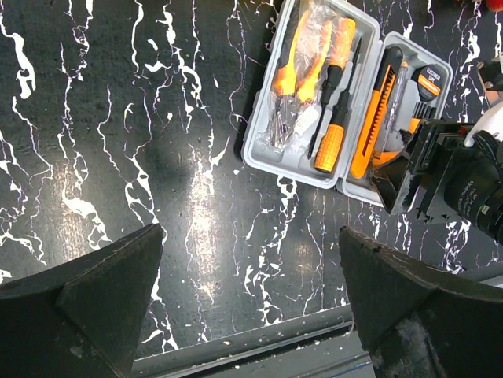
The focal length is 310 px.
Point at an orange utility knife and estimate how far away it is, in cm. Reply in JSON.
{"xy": [394, 55], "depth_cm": 36.3}
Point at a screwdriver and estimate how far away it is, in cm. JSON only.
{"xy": [346, 24], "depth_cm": 33.1}
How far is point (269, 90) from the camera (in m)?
0.315
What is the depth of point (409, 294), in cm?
8.2
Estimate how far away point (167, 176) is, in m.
0.314
